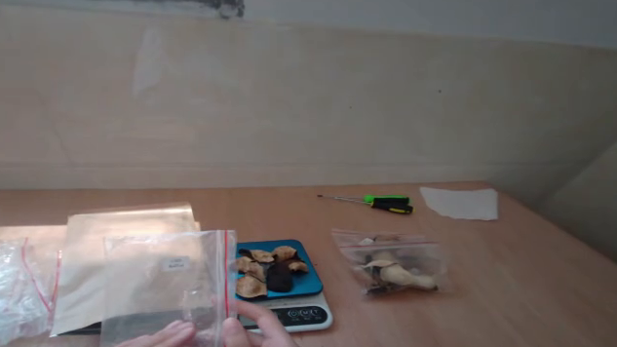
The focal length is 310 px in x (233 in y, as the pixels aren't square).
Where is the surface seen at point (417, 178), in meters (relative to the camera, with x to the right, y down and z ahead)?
(0.240, 0.020, 0.762)

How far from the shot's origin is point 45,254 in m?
0.38

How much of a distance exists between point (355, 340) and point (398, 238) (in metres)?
0.24

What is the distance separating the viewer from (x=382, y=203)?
0.66 meters

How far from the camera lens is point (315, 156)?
0.65 meters

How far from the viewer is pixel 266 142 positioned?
0.60 m

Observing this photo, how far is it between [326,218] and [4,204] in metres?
0.61

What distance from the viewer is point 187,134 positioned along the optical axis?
0.55 metres

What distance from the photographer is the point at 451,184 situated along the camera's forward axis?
0.80 meters

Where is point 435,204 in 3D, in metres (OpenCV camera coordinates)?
(0.261, 0.090, 0.702)

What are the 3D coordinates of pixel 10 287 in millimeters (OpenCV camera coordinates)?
(-367, 183, 307)

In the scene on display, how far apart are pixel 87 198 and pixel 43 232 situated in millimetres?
142

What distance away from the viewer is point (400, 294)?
432mm

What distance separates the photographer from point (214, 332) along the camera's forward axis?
0.20 meters

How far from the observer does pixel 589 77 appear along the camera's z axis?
2.478ft

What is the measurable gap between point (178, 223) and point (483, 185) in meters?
0.71

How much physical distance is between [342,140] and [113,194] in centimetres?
47.8

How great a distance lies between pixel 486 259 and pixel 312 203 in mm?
316
